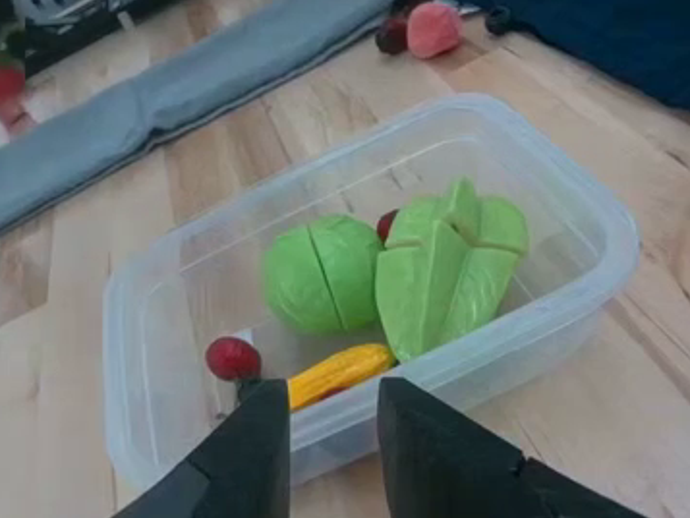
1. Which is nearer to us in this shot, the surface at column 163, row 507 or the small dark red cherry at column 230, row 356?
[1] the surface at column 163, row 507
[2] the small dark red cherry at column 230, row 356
1
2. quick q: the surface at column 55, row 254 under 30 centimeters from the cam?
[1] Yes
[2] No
2
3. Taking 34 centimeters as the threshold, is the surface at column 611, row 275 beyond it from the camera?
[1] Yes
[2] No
2
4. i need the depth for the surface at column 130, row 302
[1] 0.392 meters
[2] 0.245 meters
2
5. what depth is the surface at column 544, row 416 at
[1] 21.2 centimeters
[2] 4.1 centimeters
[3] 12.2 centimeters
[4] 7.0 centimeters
1
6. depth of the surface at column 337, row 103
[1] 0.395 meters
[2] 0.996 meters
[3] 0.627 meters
1
